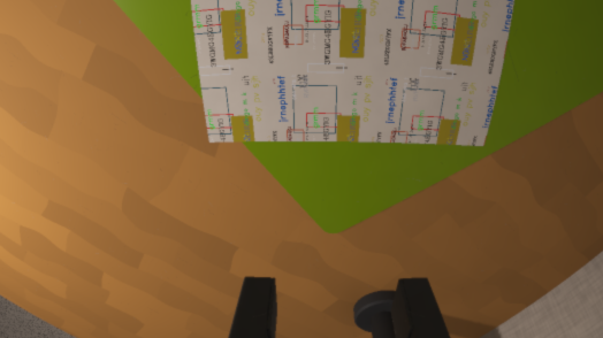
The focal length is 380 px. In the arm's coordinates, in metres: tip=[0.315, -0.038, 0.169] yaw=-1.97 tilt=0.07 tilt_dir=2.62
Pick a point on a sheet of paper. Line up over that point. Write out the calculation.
Sheet of paper: pixel (349, 33)
Where the gripper would land: (323, 59)
Error right in the picture ≈ 0.022 m
Error up in the picture ≈ 0.025 m
Picture right, in the arm's axes = (cos(yaw), sin(yaw)) = (cos(-1.97), sin(-1.97)) = (-0.389, -0.921)
Picture up, in the arm's axes = (-sin(yaw), cos(yaw)) = (0.921, -0.389)
Move = error right · picture right + error up · picture up = 0.022 · (-0.389, -0.921) + 0.025 · (0.921, -0.389) = (0.014, -0.030) m
New position = tip + move = (0.315, -0.038) + (0.014, -0.030) = (0.329, -0.068) m
Distance to move = √(0.014² + (-0.030)²) = 0.033 m
Lined up to begin with (within 0.02 m)? 0.033 ≥ 0.02, so no
